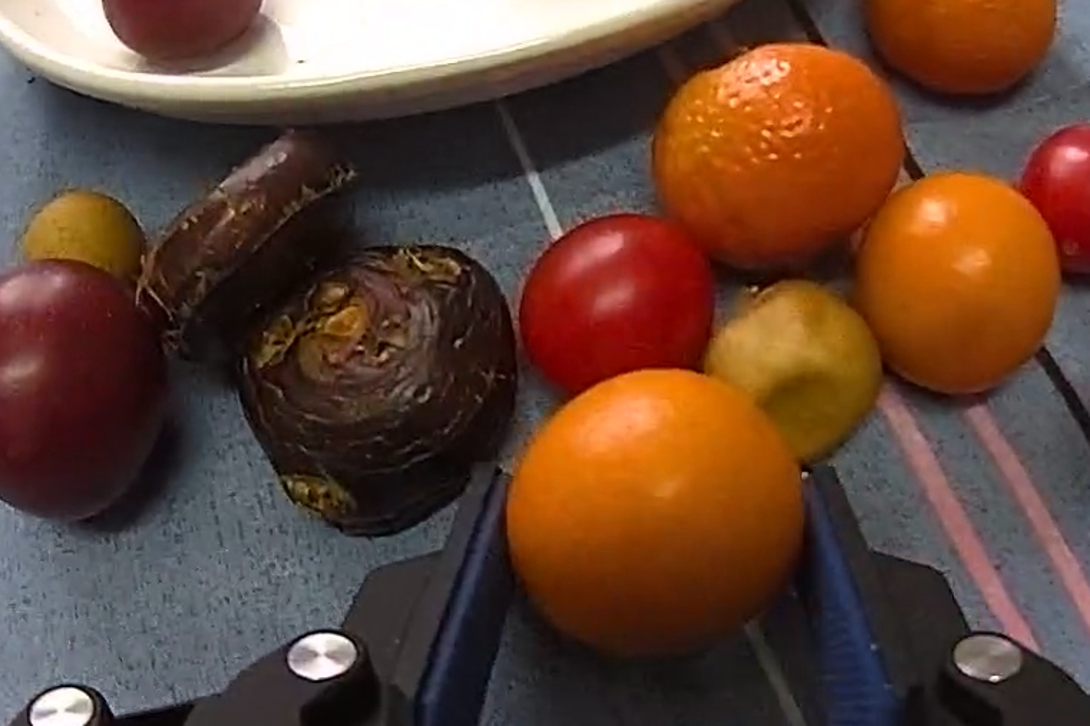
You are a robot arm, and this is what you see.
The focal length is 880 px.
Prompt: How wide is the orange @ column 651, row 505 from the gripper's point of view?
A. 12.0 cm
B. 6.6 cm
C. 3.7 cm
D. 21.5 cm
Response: C.

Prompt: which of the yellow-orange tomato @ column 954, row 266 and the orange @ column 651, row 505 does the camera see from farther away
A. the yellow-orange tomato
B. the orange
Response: A.

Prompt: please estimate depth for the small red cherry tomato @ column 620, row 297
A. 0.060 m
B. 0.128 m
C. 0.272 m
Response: B.

